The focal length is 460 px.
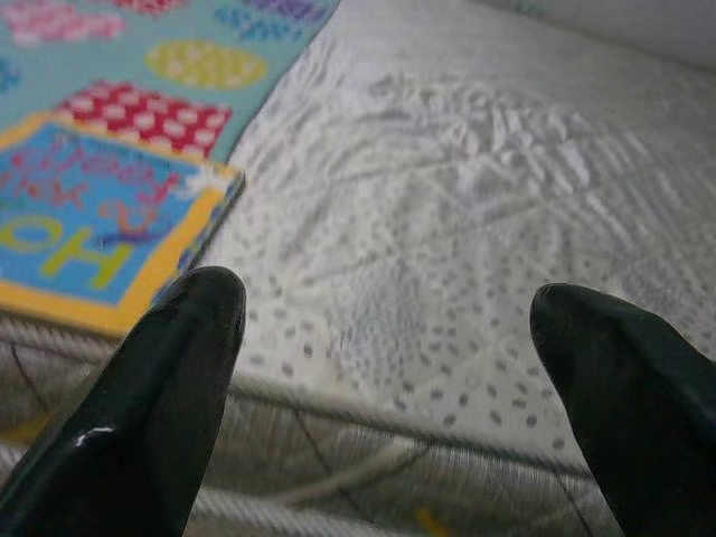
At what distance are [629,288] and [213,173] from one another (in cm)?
36.2

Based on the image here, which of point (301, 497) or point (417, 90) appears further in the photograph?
point (417, 90)

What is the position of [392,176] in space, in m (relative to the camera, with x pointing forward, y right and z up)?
(0.440, 0.029, 0.090)

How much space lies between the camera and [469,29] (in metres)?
0.982

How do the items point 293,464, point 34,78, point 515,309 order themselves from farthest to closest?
point 34,78
point 515,309
point 293,464

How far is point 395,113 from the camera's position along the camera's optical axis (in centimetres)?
55.5

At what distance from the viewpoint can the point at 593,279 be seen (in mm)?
388

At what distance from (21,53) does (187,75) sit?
151mm

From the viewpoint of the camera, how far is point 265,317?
0.914ft

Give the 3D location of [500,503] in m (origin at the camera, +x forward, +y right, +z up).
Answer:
(0.246, 0.075, -0.127)

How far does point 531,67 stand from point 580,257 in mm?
611

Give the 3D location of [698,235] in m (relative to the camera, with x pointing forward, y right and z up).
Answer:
(0.499, 0.370, 0.037)

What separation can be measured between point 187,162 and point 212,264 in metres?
0.115

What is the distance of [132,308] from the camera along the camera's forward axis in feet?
0.808

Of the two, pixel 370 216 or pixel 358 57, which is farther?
pixel 358 57

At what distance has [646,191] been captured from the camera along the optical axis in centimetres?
55.1

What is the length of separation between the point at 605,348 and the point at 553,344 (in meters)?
0.019

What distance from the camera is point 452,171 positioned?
18.71 inches

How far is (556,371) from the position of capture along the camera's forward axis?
92mm

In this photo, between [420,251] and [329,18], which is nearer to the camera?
[420,251]

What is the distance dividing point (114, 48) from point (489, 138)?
44.4 cm

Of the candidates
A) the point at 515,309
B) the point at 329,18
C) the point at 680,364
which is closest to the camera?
the point at 680,364

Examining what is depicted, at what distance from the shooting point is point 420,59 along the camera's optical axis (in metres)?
0.739
